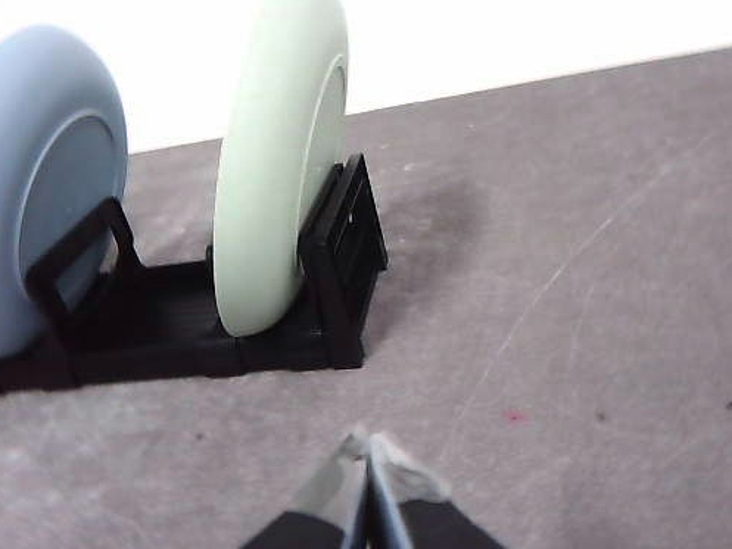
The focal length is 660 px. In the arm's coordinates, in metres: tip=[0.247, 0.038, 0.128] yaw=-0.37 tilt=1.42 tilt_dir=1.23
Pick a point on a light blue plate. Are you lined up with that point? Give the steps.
Light blue plate: pixel (18, 195)
Going straight down, the gripper lands: below the picture
Error right in the picture: about -0.177 m
Error up in the picture: about 0.221 m
Picture right, in the arm's axes = (cos(yaw), sin(yaw)) = (cos(-0.37), sin(-0.37)) = (0.932, -0.362)
Picture up, in the arm's axes = (-sin(yaw), cos(yaw)) = (0.362, 0.932)
Move = error right * picture right + error up * picture up = -0.177 * (0.932, -0.362) + 0.221 * (0.362, 0.932) = (-0.085, 0.270) m
Target = tip + move = (0.247, 0.038) + (-0.085, 0.270) = (0.162, 0.308) m
Length of the move = sqrt((-0.085)^2 + 0.270^2) = 0.283 m
Lined up (within 0.02 m)? 0.283 >= 0.02, so no
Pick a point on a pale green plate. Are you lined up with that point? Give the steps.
Pale green plate: pixel (277, 147)
Going straight down, the gripper lands: below the picture
Error right in the picture: about -0.035 m
Error up in the picture: about 0.182 m
Picture right, in the arm's axes = (cos(yaw), sin(yaw)) = (cos(-0.37), sin(-0.37)) = (0.932, -0.362)
Picture up, in the arm's axes = (-sin(yaw), cos(yaw)) = (0.362, 0.932)
Move = error right * picture right + error up * picture up = -0.035 * (0.932, -0.362) + 0.182 * (0.362, 0.932) = (0.033, 0.182) m
Target = tip + move = (0.247, 0.038) + (0.033, 0.182) = (0.280, 0.220) m
Length of the move = sqrt(0.033^2 + 0.182^2) = 0.185 m
Lined up (within 0.02 m)? 0.185 >= 0.02, so no
